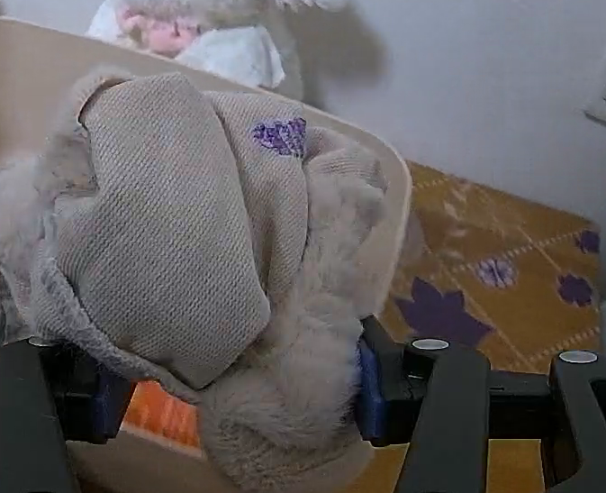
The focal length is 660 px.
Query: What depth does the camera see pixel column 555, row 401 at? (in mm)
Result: The camera is 86 millimetres from pixel column 555, row 401.
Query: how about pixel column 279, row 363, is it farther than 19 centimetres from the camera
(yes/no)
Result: No.
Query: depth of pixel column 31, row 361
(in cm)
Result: Roughly 9.1 centimetres.
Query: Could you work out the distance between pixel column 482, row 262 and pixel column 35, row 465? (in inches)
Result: I get 15.8 inches.
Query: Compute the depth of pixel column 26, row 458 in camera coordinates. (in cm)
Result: Somewhere near 6.7 centimetres.
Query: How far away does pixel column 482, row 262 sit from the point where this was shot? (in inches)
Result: 17.2 inches or so.
